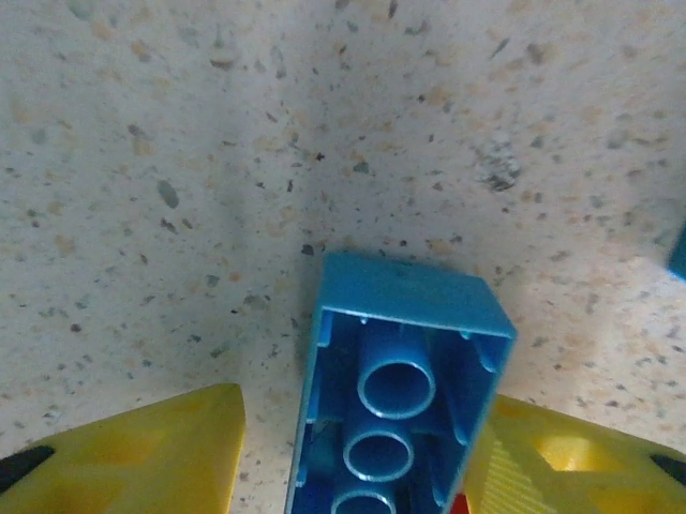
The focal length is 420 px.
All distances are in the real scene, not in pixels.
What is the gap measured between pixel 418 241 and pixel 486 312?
2.0 cm

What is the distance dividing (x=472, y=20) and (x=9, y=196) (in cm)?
9.4

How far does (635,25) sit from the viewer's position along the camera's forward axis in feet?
0.224

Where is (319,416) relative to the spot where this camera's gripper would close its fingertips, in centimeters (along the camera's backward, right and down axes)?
(1.2, -0.6, -0.3)

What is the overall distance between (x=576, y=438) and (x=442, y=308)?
0.031 metres

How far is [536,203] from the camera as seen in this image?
8.0cm

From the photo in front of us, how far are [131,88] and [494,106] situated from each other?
0.065 m

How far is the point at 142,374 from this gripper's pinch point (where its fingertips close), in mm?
50

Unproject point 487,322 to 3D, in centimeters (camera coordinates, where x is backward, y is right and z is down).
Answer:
(-6.9, 2.4, 1.1)

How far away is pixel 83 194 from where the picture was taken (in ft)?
0.270

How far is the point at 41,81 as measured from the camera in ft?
0.244

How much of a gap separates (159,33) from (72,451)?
0.069 meters

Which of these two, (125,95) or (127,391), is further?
(127,391)

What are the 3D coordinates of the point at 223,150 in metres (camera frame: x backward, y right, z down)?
(-0.078, -0.022, -0.020)

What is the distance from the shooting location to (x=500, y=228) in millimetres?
82

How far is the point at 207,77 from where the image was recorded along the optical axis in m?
0.073

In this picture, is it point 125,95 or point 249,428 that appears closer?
point 125,95

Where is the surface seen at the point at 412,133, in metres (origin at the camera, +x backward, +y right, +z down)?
(-0.076, 0.013, -0.022)

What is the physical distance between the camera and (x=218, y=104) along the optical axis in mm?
75

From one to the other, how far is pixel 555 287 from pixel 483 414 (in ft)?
0.110

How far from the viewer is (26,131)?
0.255ft

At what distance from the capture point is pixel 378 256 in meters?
0.086

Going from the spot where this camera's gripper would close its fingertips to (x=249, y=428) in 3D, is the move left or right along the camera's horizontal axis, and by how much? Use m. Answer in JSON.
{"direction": "left", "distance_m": 0.025}

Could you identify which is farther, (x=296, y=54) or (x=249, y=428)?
(x=249, y=428)
